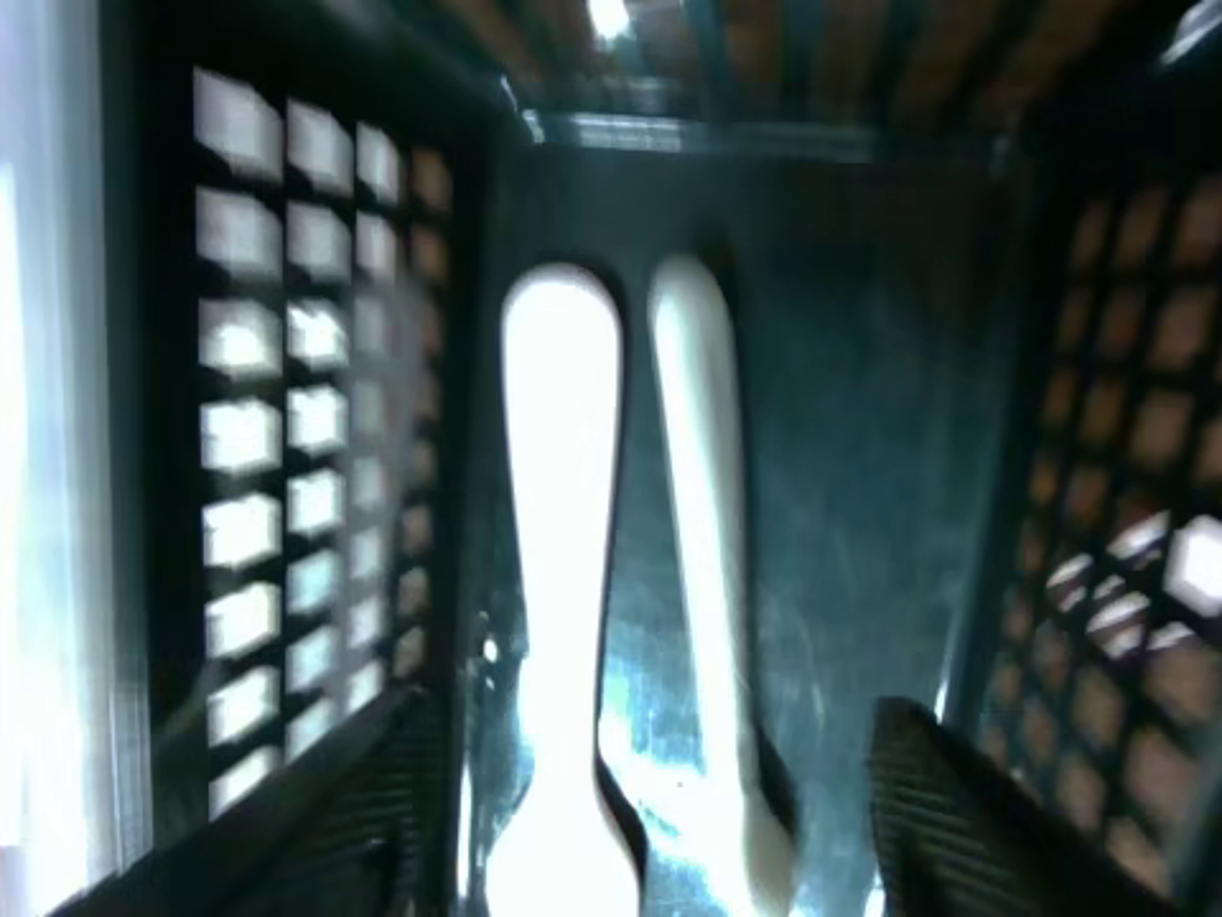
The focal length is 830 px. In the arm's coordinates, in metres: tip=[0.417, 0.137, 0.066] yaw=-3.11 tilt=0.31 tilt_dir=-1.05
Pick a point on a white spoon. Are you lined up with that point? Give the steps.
White spoon: at (563, 869)
Going straight down, the gripper lands at: (703, 578)
Gap right in the image ≈ -0.029 m
Gap up in the image ≈ -0.069 m
Image right, in the arm's axes = (cos(yaw), sin(yaw)) = (cos(-3.11), sin(-3.11)) = (-1.000, -0.032)
Image up, in the arm's axes = (-sin(yaw), cos(yaw)) = (0.032, -1.000)
Move = gap right × image right + gap up × image up = -0.029 × (-1.000, -0.032) + (-0.069) × (0.032, -1.000) = (0.027, 0.070) m
Target = tip + move = (0.417, 0.137) + (0.027, 0.070) = (0.444, 0.207) m
Distance to move = √(0.027² + 0.070²) = 0.075 m
Lined up (within 0.02 m)? 0.075 ≥ 0.02, so no
